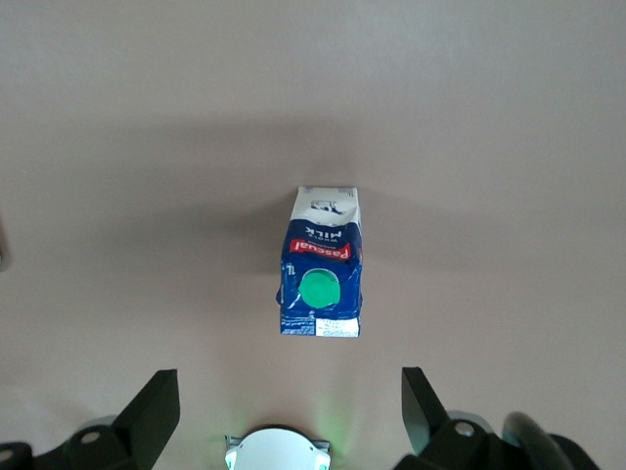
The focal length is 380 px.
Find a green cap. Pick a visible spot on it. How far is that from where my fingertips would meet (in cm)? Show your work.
Where the fingertips would meet: pixel (290, 374), depth ≈ 16.4 cm
Green cap: pixel (320, 289), depth ≈ 31.4 cm
Forward = object depth − fingertip depth = 31.4 − 16.4 = 15.0 cm
Right of the fingertips ≈ 1.5 cm
Down from the fingertips ≈ -1.6 cm
Distance = √(forward² + right² + down²) = √(15.0² + 1.5² + (-1.6)²) = 15.2 cm
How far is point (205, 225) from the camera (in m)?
0.517
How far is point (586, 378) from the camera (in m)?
0.592
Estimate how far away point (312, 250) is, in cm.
33.8
